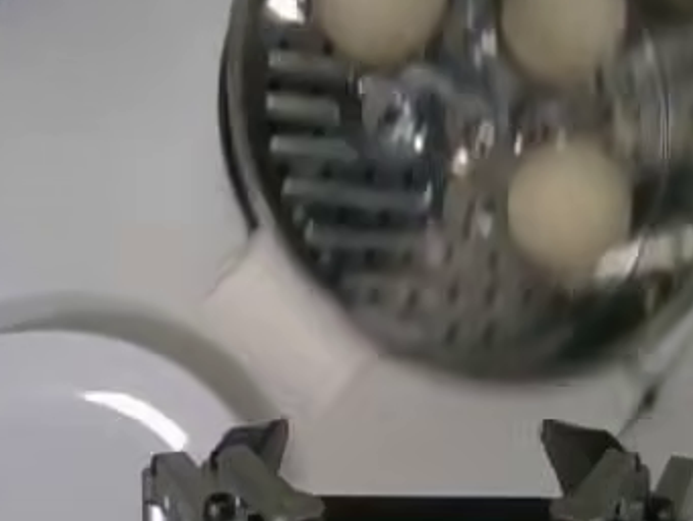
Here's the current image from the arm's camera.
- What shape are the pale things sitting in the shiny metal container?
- They look round, like smooth balls or buns.
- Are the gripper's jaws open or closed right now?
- Open
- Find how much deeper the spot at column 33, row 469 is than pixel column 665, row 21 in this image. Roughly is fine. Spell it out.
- eight centimetres
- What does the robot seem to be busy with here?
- Handling food, perhaps moving it between dishes
